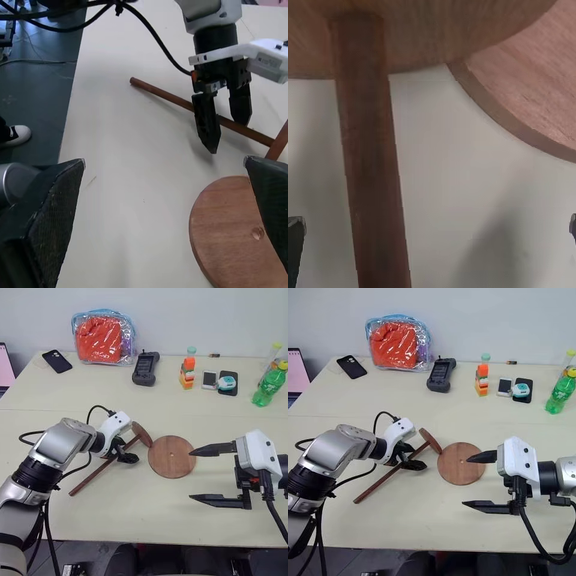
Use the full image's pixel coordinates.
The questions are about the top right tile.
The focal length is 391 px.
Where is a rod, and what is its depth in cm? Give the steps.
Location: (373, 252)
Opposite edges: (351, 224), (404, 218)
Apparent size = √((404 - 351)² + (224 - 218)²) = 53 px
Real size ≈ 1.2 cm
Distance from the camera = focal length · real size / apparent size = 391 · 1.2 / 53 = 8.9 cm
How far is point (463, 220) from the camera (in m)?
0.12
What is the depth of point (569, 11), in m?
0.12
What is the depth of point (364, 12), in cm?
8.8
